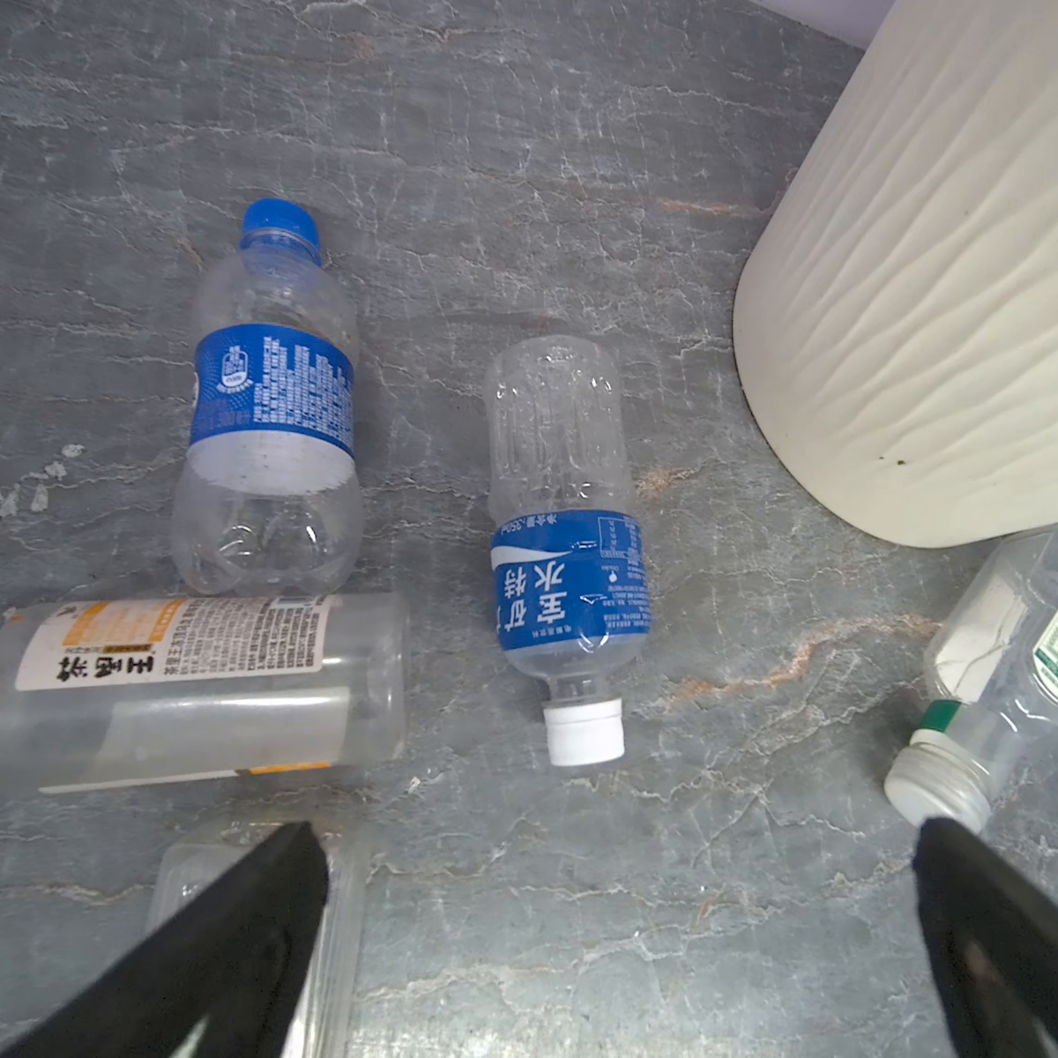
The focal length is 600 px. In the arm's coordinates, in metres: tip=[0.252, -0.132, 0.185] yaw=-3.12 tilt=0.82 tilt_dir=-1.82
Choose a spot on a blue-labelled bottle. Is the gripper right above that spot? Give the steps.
Blue-labelled bottle: at (573, 614)
Going straight down, the gripper lands at: (484, 780)
Error right in the picture ≈ 0.023 m
Error up in the picture ≈ 0.057 m
Picture right, in the arm's axes = (cos(yaw), sin(yaw)) = (cos(-3.12), sin(-3.12)) = (-1.000, -0.022)
Picture up, in the arm's axes = (-sin(yaw), cos(yaw)) = (0.022, -1.000)
Move = error right × picture right + error up × picture up = 0.023 × (-1.000, -0.022) + 0.057 × (0.022, -1.000) = (-0.022, -0.058) m
Target = tip + move = (0.252, -0.132) + (-0.022, -0.058) = (0.230, -0.190) m
Length of the move = √((-0.022)² + (-0.058)²) = 0.062 m
Lined up (within 0.02 m)? 0.062 ≥ 0.02, so no
